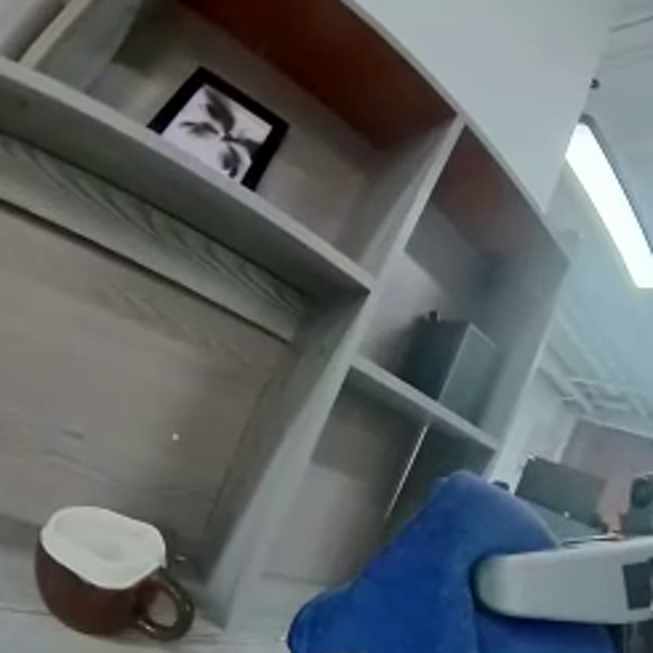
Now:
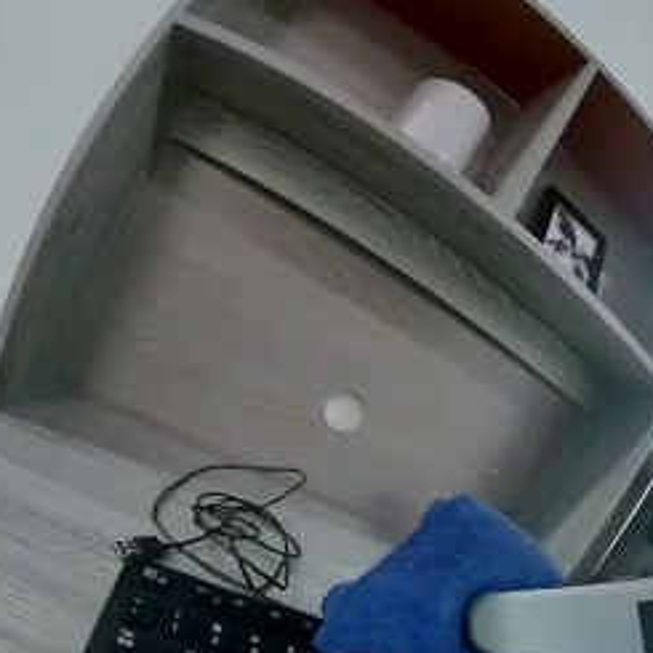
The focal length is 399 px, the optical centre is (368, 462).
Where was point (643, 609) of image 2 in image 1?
moved
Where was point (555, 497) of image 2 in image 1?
[253, 456]
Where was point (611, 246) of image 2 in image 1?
[294, 130]
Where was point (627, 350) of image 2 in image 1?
[268, 224]
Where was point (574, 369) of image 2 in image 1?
[253, 285]
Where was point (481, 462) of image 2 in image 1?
[148, 425]
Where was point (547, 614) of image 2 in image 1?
moved
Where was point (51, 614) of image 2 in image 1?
out of view
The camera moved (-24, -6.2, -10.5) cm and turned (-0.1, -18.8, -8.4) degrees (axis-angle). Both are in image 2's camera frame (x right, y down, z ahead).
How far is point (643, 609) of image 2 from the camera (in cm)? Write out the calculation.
Match in image 1: it moved, so can't triangulate
Depth ~ 12.1 cm
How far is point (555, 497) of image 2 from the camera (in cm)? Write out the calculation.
Match in image 1: (253, 456)
Lens distortion: too large to triangulate
Depth ~ 52.5 cm
